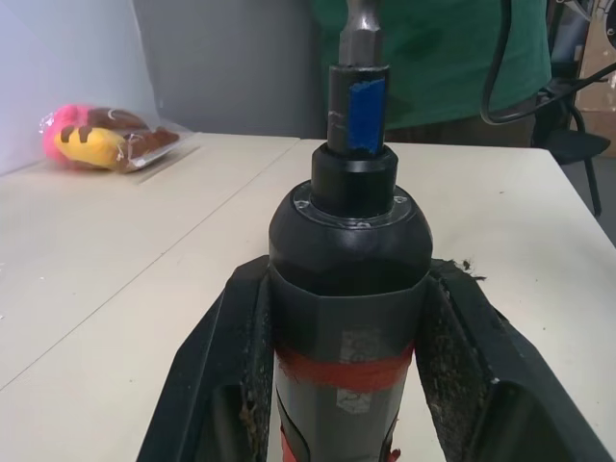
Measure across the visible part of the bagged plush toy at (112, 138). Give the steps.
Physical span: about 22.4 cm
Endpoints: (42, 132), (176, 145)
Span in the image = sqrt((176 - 42)^2 + (145 - 132)^2) = 135 px
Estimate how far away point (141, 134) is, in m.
0.57
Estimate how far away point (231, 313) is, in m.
0.07
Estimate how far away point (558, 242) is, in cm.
33.3
